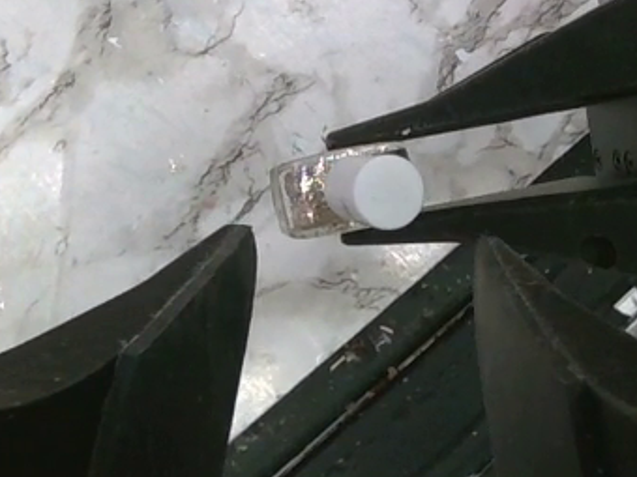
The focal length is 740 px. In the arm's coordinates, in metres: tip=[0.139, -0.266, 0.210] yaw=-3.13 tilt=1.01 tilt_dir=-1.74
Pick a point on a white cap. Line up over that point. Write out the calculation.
White cap: at (377, 191)
Where the gripper would land: (260, 248)
Error right in the image ~ 0.004 m
Error up in the image ~ 0.013 m
Image right, in the arm's axes = (cos(yaw), sin(yaw)) = (cos(-3.13), sin(-3.13)) = (-1.000, -0.012)
Image up, in the arm's axes = (-sin(yaw), cos(yaw)) = (0.012, -1.000)
Move = error right * image right + error up * image up = 0.004 * (-1.000, -0.012) + 0.013 * (0.012, -1.000) = (-0.004, -0.013) m
Target = tip + move = (0.139, -0.266) + (-0.004, -0.013) = (0.135, -0.279) m
Distance to move = sqrt((-0.004)**2 + (-0.013)**2) = 0.014 m
Lined up to begin with (within 0.02 m)? 0.014 < 0.02, so yes
